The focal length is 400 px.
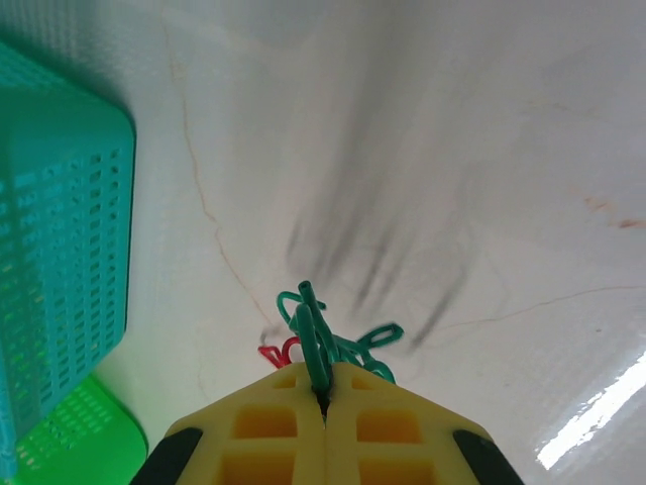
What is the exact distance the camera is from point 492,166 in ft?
0.466

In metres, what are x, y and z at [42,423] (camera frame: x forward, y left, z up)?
(0.323, 0.229, -0.149)

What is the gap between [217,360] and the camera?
0.880 feet

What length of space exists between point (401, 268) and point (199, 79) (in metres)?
0.137

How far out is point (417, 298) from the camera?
6.87 inches

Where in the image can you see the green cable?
[315,338]

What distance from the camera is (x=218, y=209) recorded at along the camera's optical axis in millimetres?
221

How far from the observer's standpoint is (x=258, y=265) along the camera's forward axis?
0.219 m

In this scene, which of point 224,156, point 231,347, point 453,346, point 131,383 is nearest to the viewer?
point 453,346

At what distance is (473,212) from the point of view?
151 millimetres

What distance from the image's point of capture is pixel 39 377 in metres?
0.238

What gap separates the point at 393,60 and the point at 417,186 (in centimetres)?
4.9

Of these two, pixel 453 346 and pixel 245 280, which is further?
pixel 245 280

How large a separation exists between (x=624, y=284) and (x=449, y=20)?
0.351 ft

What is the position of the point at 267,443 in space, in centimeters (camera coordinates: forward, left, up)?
(6.0, 0.8, -3.1)

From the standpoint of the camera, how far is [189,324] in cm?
27.2

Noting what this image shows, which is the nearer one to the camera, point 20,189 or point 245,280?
point 20,189

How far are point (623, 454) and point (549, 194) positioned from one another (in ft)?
0.343
